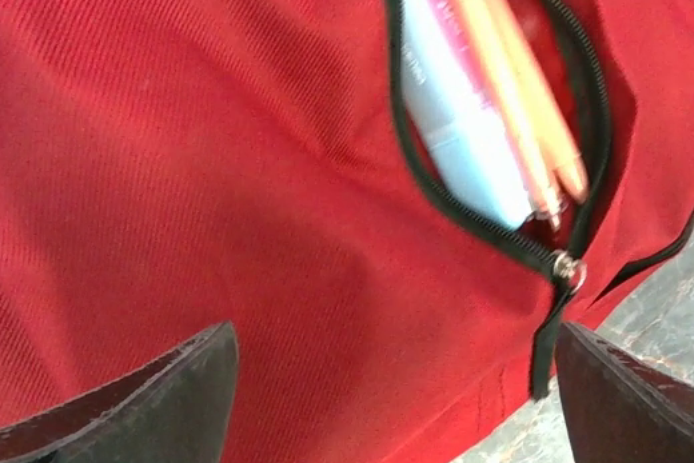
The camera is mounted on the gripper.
Moving straight along its axis, the tool tip reaches the level of the backpack at (130, 171) after 0.8 inches.
The side-to-side move that centers the gripper on the backpack at (130, 171) is 2.4 inches left.
